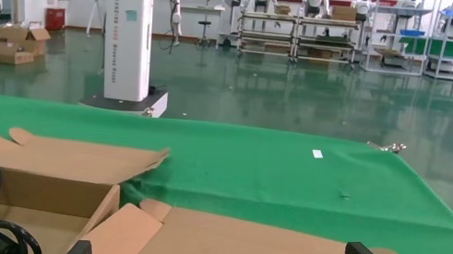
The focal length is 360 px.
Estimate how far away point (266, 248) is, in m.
0.406
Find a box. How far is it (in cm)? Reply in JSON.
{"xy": [341, 13], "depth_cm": 608.4}
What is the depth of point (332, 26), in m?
6.039
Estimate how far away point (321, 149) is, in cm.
71.2
